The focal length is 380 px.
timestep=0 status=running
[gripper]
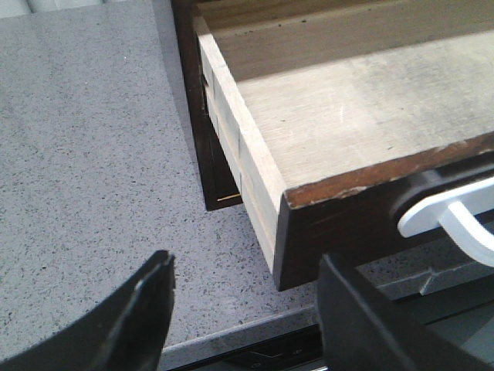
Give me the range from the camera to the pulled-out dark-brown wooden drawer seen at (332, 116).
Roughly 28.0 cm.
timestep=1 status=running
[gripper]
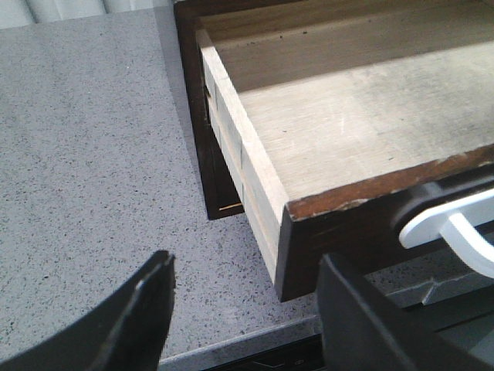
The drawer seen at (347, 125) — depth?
Depth: 28.7 cm.
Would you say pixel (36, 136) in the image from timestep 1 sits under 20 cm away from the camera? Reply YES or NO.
NO
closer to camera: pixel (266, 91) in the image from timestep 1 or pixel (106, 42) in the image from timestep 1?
Pixel (266, 91) in the image from timestep 1 sits closer.
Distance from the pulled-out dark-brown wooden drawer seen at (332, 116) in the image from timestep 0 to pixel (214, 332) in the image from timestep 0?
About 18.7 cm.
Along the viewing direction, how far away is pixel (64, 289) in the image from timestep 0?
Estimated at 32.0 cm.
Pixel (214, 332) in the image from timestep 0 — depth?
It's 29.4 cm away.
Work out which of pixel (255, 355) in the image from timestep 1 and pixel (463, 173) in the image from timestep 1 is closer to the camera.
The nearer one is pixel (463, 173) in the image from timestep 1.
